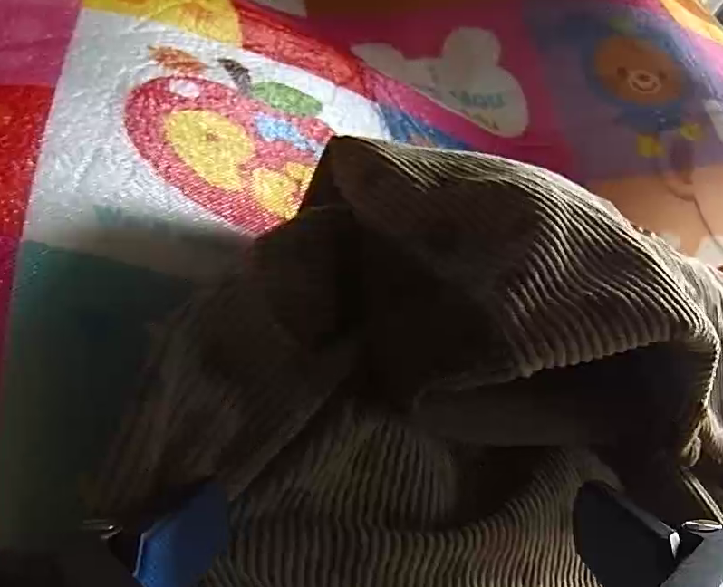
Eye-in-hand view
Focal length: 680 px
<question>Measured from the camera, is the surface at <198, 245> farther than the surface at <692, 198>?</question>
<answer>No</answer>
<question>What's the distance to the surface at <606, 543> from the camera position? Measure in metres. Answer in a sentence.</question>
<answer>I'd say 0.115 m.</answer>
<question>I need to know: is the surface at <523, 196> over 0.41 m from the camera?</question>
<answer>No</answer>
<question>Compute the depth of the surface at <463, 205> in camera coordinates. Measure in metres. Tell me briefly.</question>
<answer>Looks like 0.180 m.</answer>
